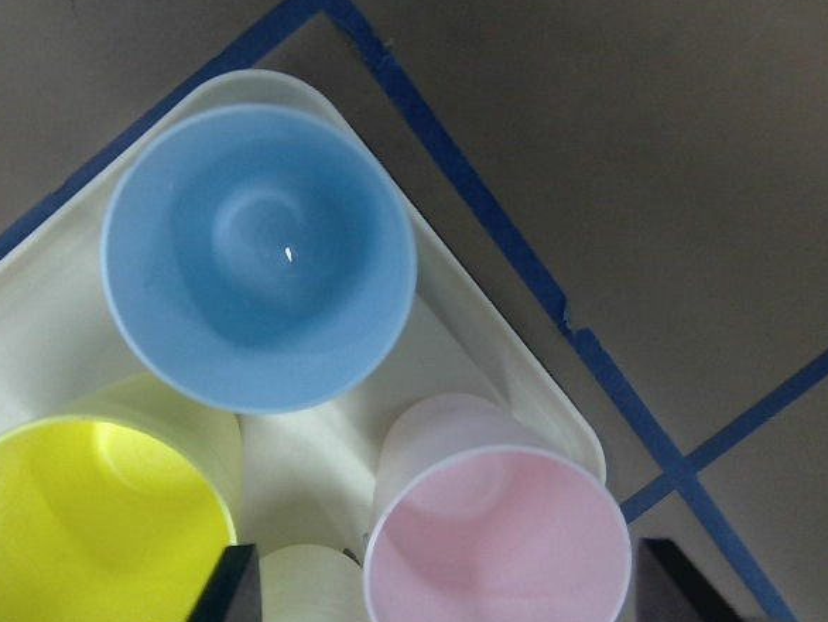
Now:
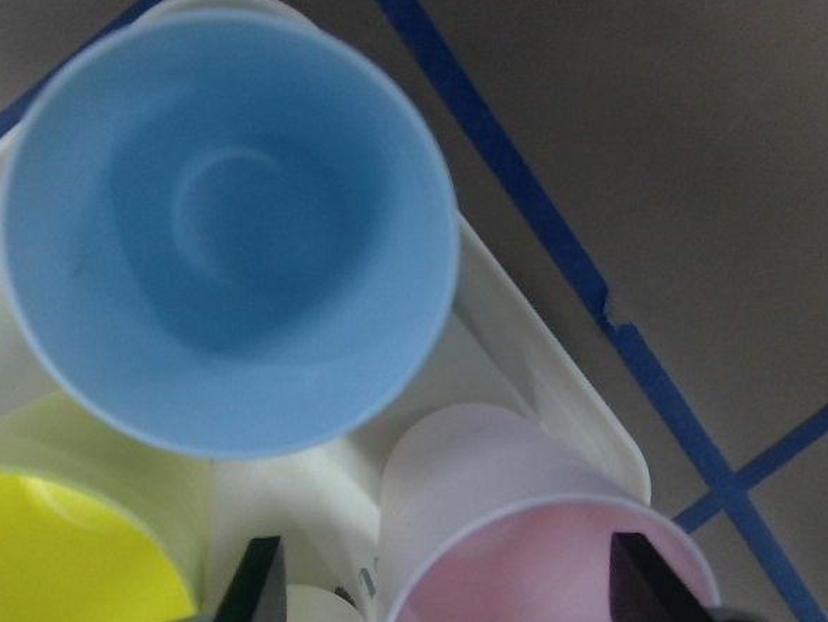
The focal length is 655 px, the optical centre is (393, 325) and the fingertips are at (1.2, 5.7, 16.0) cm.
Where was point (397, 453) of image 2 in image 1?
[391, 435]
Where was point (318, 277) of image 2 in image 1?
[325, 290]
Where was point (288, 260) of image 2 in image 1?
[302, 276]
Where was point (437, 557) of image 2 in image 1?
[413, 501]
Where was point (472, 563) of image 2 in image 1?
[447, 515]
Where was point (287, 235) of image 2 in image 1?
[301, 257]
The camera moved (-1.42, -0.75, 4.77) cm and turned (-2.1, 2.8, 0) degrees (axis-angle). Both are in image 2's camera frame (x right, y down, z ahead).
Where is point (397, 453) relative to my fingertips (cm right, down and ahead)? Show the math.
Match in image 1: (391, 435)
Lens distortion: small
Without the rotation = (391, 435) rotated by (2.1, -2.8, 0) degrees = (359, 411)
Disparity in y = 411 - 453 = -42 px
Pixels from centre = 411 - 325 = 86 px
Depth = (focal length * move down - pixels from centre * move ahead) / disparity = (655 * (-0.75) - 86 * 4.77) / (-42) = (-491.25 - 410.22) / (-42) = -901.47 / (-42) = 21.5 cm
Right of the camera = (x - centre x) * depth / focal length = (397 - 393) * 21.5 / 655 = 0.1 cm
Down from the camera = (y - centre y) * depth / focal length = (453 - 325) * 21.5 / 655 = 4.2 cm
From the fingertips = (right, down, depth) - fingertips = (0.1, 4.2, 21.5) - (1.2, 5.7, 16.0) = (-1.1, -1.5, 5.5) cm
If I closed now, would that point be between the fingertips? no
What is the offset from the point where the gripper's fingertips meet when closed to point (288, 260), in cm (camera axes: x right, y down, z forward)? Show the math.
Match in image 1: (302, 276)
Lens distortion: small, but there's too little parallax to triangulate reliably
Estimated depth ~ 18.9 cm
Right of the camera = (x - centre x) * depth / focal length = (288 - 393) * 18.9 / 655 = -3.0 cm
Down from the camera = (y - centre y) * depth / focal length = (260 - 325) * 18.9 / 655 = -1.9 cm
From the fingertips = (right, down, depth) - fingertips = (-3.0, -1.9, 18.9) - (1.2, 5.7, 16.0) = (-4.2, -7.6, 2.9) cm
If I closed now, would that point be between the fingertips? no
